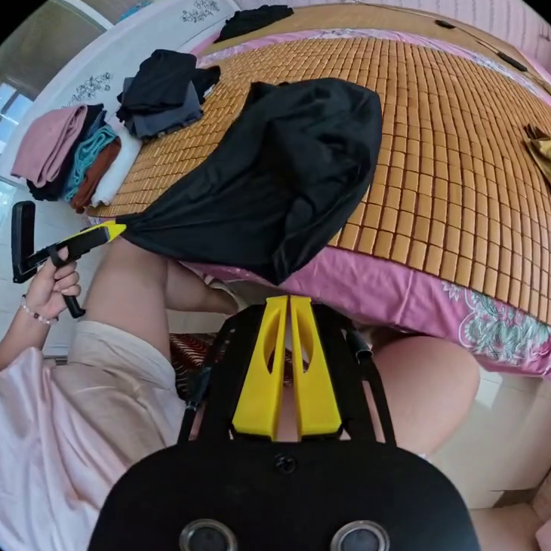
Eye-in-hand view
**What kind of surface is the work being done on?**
A bed with a tiled mat

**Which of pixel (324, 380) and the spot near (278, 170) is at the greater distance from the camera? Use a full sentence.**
Of pixel (324, 380) and the spot near (278, 170), the one farther from the camera is the spot near (278, 170).

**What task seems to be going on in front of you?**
Folding clothes

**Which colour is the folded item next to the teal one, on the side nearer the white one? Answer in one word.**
Brown

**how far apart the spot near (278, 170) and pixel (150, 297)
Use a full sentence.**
The distance separating the spot near (278, 170) and pixel (150, 297) is roughly 13.2 inches.

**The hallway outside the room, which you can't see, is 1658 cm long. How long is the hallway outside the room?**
The hallway is 1658 cm long.

